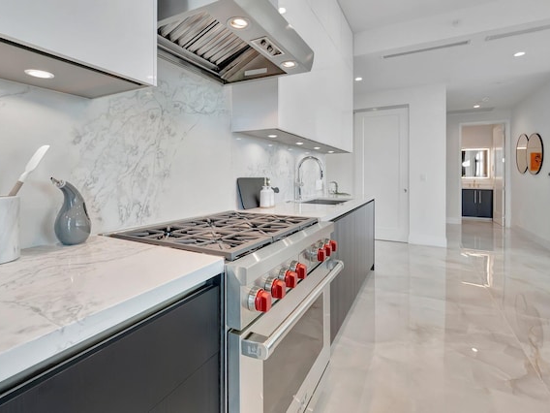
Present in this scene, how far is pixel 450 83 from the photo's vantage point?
16.3 ft

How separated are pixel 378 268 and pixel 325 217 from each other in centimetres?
234

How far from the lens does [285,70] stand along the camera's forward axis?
4.99 feet

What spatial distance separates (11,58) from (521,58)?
512 centimetres

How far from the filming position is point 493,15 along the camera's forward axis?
307cm

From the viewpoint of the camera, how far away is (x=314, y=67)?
2.27 metres

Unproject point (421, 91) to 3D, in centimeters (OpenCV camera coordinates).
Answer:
(235, -185, 506)

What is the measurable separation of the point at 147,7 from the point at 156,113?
0.54 m

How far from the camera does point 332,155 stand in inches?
228

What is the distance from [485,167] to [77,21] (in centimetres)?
1039

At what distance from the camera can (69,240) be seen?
958mm

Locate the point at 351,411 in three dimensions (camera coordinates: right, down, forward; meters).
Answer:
(0.35, 0.95, 1.44)

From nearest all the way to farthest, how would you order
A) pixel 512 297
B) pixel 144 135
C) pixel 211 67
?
pixel 144 135 < pixel 211 67 < pixel 512 297

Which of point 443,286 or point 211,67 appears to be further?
point 443,286

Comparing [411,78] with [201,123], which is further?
[411,78]

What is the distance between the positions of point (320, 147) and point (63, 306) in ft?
9.01

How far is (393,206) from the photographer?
17.7 feet

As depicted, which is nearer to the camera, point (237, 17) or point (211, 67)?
point (237, 17)

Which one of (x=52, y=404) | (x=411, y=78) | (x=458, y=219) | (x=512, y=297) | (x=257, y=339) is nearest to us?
(x=52, y=404)

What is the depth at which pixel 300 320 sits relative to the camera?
47.0 inches

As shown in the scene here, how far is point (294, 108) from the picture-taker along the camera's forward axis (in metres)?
1.97

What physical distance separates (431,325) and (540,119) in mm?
4794

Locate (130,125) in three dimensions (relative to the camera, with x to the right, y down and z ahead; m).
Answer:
(-0.60, -0.33, 1.26)
